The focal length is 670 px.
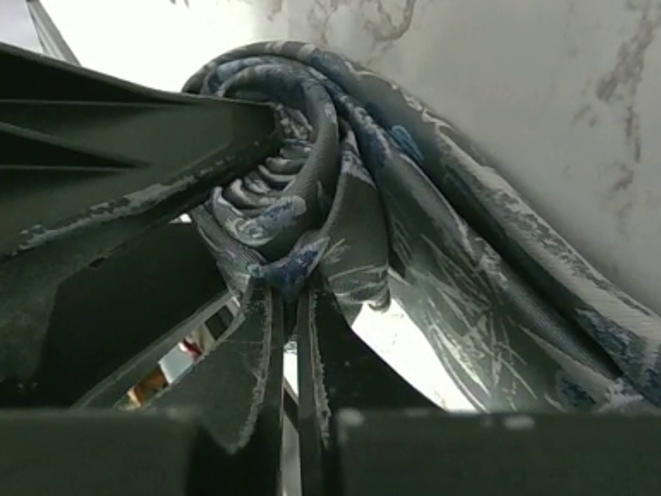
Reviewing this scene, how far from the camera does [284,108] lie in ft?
0.493

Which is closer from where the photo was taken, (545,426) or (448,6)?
(545,426)

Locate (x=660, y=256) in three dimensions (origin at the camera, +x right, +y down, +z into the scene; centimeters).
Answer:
(4.6, 0.1, 9.6)

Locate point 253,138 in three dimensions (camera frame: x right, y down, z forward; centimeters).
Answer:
(-1.7, -2.4, 14.3)

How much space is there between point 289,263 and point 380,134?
32 millimetres

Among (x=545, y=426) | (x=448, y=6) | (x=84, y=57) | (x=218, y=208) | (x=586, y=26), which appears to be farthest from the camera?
(x=84, y=57)

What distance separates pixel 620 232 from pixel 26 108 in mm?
119

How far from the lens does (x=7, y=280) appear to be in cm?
11.1

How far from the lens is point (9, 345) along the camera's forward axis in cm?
15.4

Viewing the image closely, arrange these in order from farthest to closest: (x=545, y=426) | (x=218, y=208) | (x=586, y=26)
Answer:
(x=218, y=208)
(x=586, y=26)
(x=545, y=426)

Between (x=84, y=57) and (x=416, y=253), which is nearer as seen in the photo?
(x=416, y=253)

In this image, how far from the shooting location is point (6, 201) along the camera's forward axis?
4.88 inches

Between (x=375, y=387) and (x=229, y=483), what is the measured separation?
43 mm

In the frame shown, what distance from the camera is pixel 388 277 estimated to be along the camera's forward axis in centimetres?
15.5

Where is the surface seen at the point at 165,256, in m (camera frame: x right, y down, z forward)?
(-0.044, 0.002, 0.180)

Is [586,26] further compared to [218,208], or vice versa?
[218,208]

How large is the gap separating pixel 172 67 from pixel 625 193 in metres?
0.211

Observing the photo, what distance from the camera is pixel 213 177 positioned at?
0.137 meters

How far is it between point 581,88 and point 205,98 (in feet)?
0.273

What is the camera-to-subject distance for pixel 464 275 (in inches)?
4.87

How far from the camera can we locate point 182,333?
0.170 meters

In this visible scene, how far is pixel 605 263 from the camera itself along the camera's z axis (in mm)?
107

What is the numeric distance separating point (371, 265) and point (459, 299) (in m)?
0.023
